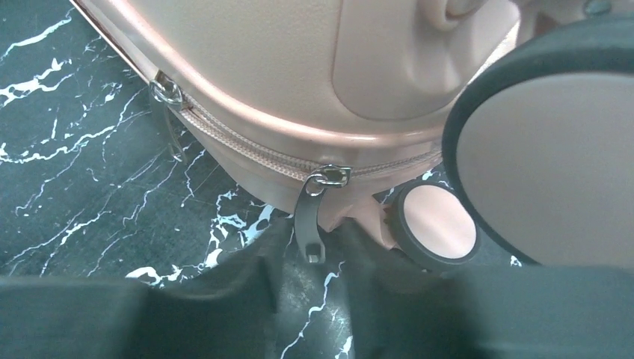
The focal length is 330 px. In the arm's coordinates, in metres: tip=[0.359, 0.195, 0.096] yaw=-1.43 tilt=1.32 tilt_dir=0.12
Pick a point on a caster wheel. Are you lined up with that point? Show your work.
Caster wheel: pixel (432, 227)
Spot straight below the gripper: (313, 224)
Error right in the picture ≈ 0.068 m
Error up in the picture ≈ 0.008 m
Picture right, in the arm's axes = (cos(yaw), sin(yaw)) = (cos(-1.43), sin(-1.43)) = (0.140, -0.990)
Picture up, in the arm's axes = (-sin(yaw), cos(yaw)) = (0.990, 0.140)
Move = error right × picture right + error up × picture up = 0.068 × (0.140, -0.990) + 0.008 × (0.990, 0.140) = (0.017, -0.066) m
Goal = tip + move = (0.359, 0.195) + (0.017, -0.066) = (0.376, 0.129) m
Distance to move = √(0.017² + (-0.066)²) = 0.068 m
Lined up (within 0.02 m)? 0.068 ≥ 0.02, so no
